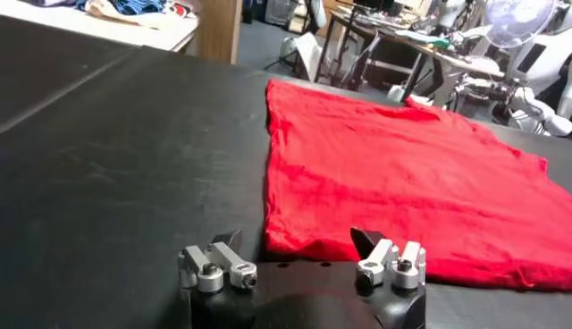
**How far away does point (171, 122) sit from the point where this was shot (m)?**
roughly 0.368 m

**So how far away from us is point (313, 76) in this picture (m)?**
roughly 3.345 m

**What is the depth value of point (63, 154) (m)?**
roughly 0.273 m

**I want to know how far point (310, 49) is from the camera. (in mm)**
roughly 3333 mm

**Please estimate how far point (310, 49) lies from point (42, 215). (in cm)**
roughly 343.1 cm

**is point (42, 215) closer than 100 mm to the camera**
no

